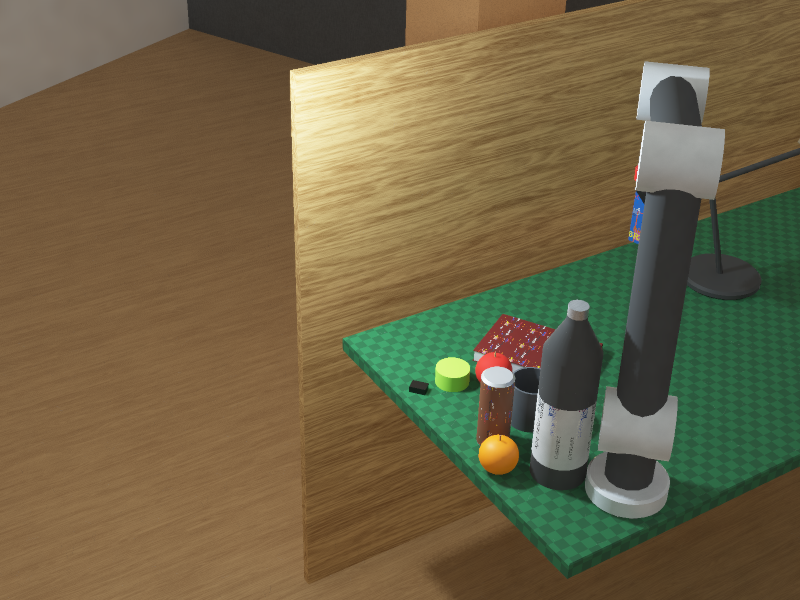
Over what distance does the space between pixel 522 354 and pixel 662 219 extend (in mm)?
548

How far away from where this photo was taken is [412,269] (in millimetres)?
2360

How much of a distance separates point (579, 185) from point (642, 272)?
35.19 inches

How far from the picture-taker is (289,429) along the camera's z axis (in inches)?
122.44

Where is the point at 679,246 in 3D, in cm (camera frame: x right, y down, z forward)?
(37.7, -7.2, 160.3)

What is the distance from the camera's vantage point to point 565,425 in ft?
5.757

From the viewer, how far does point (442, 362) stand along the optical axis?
2.043 metres

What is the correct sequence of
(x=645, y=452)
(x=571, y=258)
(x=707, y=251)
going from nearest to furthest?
(x=645, y=452) → (x=707, y=251) → (x=571, y=258)

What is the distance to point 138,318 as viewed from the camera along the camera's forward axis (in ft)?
11.554

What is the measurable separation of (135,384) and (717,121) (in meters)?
1.676

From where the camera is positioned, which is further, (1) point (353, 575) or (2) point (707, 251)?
(1) point (353, 575)

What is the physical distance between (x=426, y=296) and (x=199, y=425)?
0.966 metres

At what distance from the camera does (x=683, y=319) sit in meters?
2.227

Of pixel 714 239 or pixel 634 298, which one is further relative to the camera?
pixel 714 239

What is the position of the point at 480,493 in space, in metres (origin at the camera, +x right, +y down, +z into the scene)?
(0.192, 0.462, 2.840)

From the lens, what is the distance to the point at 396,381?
6.709 feet

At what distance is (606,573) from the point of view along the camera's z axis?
2709 millimetres

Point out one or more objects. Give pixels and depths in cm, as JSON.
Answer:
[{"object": "cap", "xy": [452, 374], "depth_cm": 201.5}]
